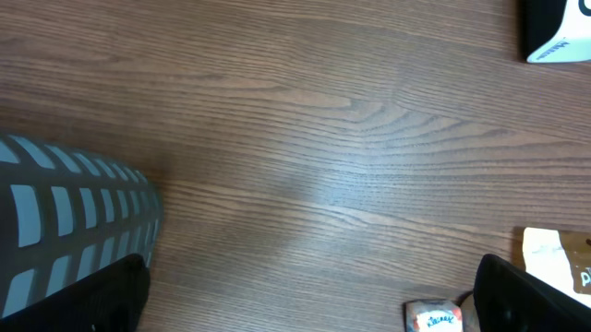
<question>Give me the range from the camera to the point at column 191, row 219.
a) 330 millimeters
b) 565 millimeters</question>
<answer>a) 330 millimeters</answer>
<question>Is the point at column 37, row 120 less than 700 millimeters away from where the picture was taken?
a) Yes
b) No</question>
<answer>a) Yes</answer>
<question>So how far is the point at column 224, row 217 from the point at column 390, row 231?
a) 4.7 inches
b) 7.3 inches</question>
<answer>b) 7.3 inches</answer>
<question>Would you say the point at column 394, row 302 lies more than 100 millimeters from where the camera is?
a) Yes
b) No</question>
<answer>a) Yes</answer>
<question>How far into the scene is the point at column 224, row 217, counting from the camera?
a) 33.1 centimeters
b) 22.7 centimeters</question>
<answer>a) 33.1 centimeters</answer>
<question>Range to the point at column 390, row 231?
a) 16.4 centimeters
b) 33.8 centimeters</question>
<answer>b) 33.8 centimeters</answer>
